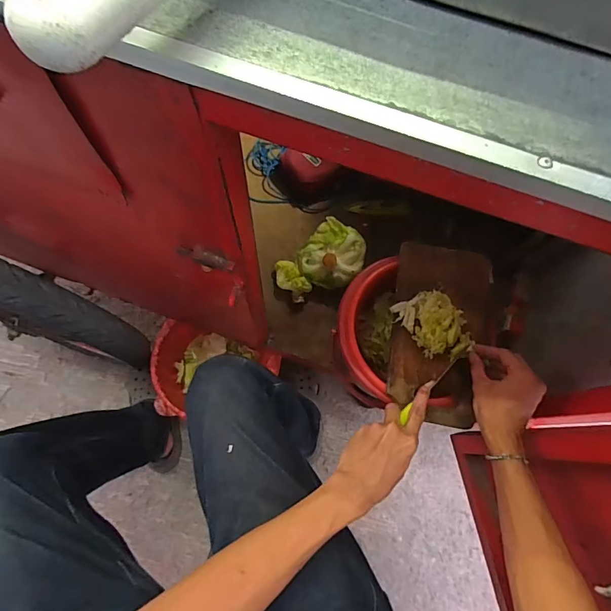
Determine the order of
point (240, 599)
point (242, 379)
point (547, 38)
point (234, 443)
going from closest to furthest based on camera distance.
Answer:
point (547, 38)
point (240, 599)
point (234, 443)
point (242, 379)

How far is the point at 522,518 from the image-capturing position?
432 mm

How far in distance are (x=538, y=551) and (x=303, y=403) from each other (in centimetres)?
53.1

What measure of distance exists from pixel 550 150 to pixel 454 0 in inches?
4.18

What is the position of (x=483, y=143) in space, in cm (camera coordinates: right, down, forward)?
(9.0, -8.2, 20.4)

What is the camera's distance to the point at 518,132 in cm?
20.4

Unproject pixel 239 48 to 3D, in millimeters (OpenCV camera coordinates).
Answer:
(-34, -134, 211)

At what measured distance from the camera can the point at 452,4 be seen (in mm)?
229

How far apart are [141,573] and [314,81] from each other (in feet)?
1.957

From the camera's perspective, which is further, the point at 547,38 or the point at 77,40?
the point at 547,38

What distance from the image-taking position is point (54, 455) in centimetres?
59.9

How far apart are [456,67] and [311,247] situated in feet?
2.043

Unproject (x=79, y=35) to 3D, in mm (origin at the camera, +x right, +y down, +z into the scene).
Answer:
(-88, -105, 156)

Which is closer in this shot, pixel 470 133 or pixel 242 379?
pixel 470 133

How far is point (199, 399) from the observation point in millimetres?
542

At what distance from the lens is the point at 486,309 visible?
25.23 inches

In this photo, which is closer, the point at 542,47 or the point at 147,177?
the point at 542,47

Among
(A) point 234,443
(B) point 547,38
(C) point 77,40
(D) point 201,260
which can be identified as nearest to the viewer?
(C) point 77,40

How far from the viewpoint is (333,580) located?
17.20 inches

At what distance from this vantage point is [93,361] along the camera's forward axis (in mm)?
1088

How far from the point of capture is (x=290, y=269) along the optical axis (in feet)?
2.794

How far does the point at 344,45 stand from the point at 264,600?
41.7 cm

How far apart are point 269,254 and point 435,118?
0.705 m
